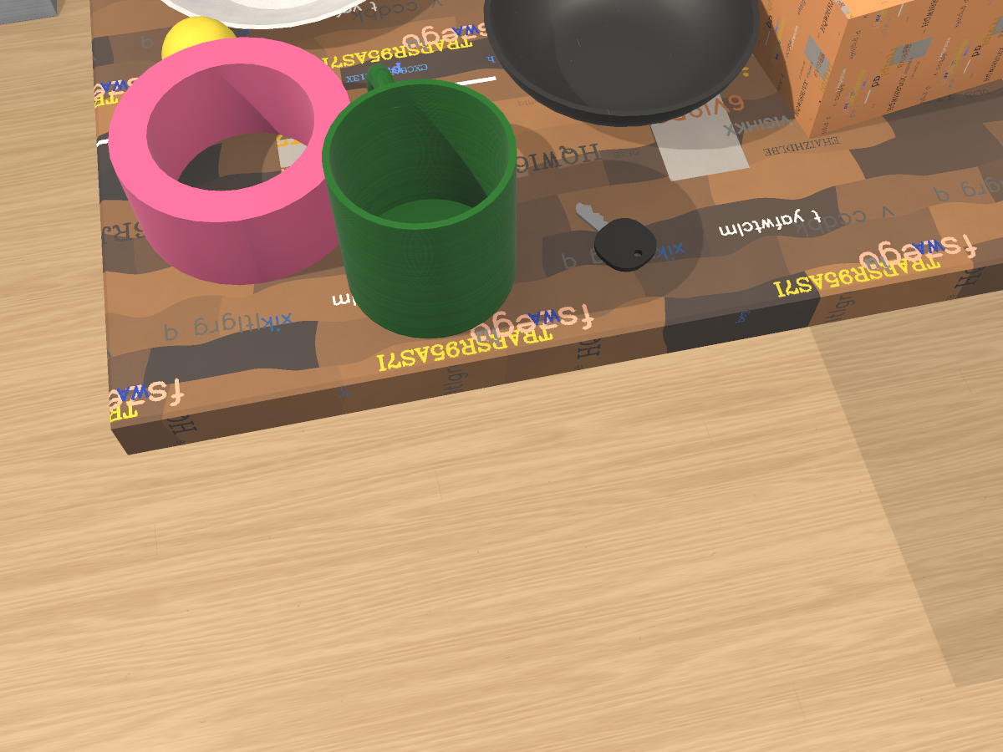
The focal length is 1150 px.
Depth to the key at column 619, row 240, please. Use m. 0.544 m
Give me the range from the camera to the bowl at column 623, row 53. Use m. 0.602 m
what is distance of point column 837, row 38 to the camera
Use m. 0.523 m
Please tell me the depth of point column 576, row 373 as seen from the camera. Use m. 1.556 m
